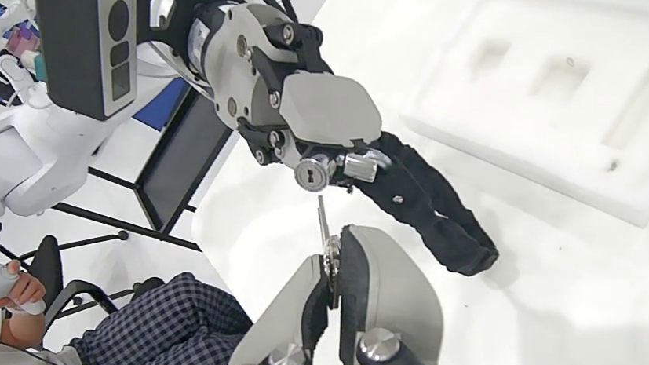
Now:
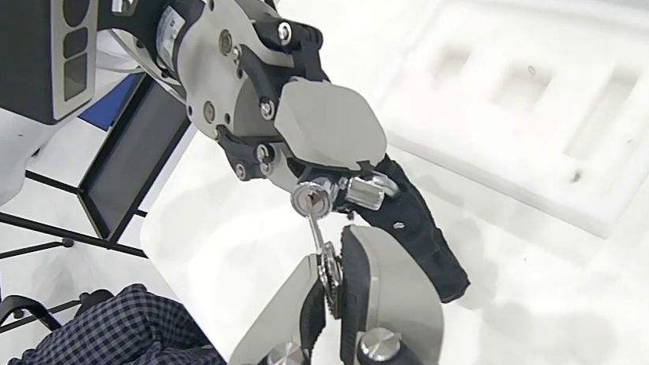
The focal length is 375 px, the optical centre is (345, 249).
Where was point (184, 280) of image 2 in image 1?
[227, 268]
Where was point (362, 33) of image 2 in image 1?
[403, 31]
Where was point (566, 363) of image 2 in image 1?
[599, 350]
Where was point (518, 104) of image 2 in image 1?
[555, 95]
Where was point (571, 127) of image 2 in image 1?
[609, 117]
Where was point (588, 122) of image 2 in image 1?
[626, 111]
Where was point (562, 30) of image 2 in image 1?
[601, 21]
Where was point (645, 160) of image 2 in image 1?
out of view
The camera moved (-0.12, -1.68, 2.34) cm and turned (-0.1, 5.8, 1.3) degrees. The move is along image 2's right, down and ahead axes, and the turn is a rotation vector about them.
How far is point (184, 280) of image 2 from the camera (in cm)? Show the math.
Match in image 1: (227, 268)
Lens distortion: small
With the camera's turn undone = (227, 268) rotated by (0.1, -5.8, -1.3) degrees = (184, 271)
Parallax in y = 271 - 280 = -9 px, too small to triangulate
Estimated depth ≈ 61.3 cm
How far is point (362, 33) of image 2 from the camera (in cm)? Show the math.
Match in image 1: (403, 31)
Lens distortion: small
With the camera's turn undone = (403, 31) rotated by (0.1, -5.8, -1.3) degrees = (360, 31)
Parallax in x = 360 - 362 = -2 px, too small to triangulate
Estimated depth ≈ 54.9 cm
